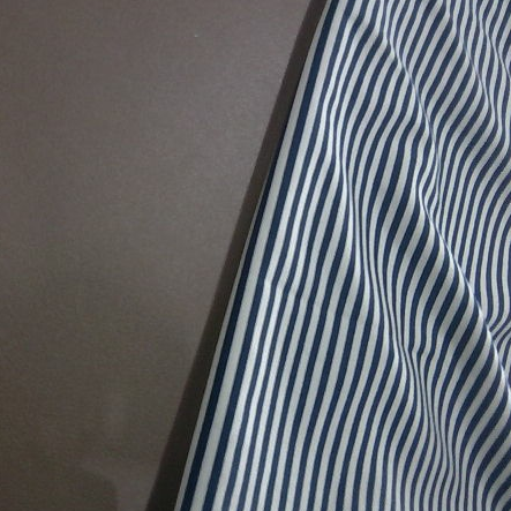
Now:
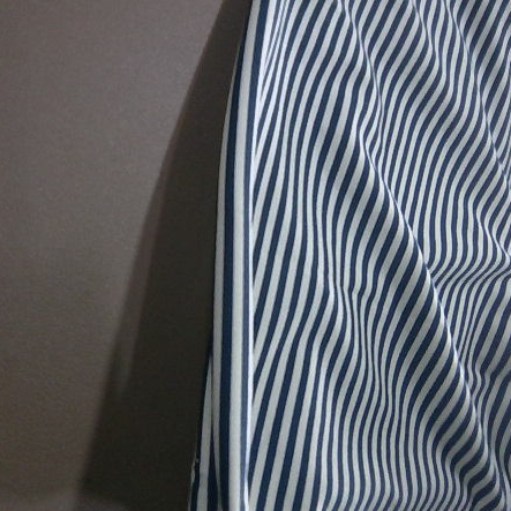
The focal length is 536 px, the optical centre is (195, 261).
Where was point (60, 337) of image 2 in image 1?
[133, 405]
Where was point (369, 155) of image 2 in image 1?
[428, 210]
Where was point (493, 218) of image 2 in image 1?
out of view
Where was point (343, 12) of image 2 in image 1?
[402, 68]
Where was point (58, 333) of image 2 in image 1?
[131, 402]
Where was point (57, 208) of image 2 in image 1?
[131, 275]
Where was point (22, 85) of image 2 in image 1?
[100, 155]
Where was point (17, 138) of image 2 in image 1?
[95, 208]
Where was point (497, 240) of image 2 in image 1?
out of view
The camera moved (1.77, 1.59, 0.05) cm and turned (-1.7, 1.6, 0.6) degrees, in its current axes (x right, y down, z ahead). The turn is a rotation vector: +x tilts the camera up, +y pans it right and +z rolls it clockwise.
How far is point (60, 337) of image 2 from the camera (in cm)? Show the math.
Same point in image 1: (133, 405)
Lens distortion: small
Without the rotation = (133, 405) rotated by (1.7, -1.6, -0.6) degrees = (120, 389)
Parallax in x = 120 − 60 = 60 px
Pixels from centre = 120 − 195 = -75 px
Depth = (focal length × move right − pixels from centre × move ahead) / parallax = (536 × 1.77 − (-75) × 0.05) / 60 = (948.72 − (-3.75)) / 60 = 952.47 / 60 = 15.9 cm
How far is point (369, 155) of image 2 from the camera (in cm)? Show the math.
Same point in image 1: (428, 210)
Lens distortion: small
Without the rotation = (428, 210) rotated by (1.7, -1.6, -0.6) degrees = (411, 192)
Parallax in x = 411 − 369 = 42 px
Pixels from centre = 411 − 195 = 216 px
Depth = (focal length × move right − pixels from centre × move ahead) / parallax = (536 × 1.77 − 216 × 0.05) / 42 = (948.72 − 10.8) / 42 = 937.92 / 42 = 22.3 cm
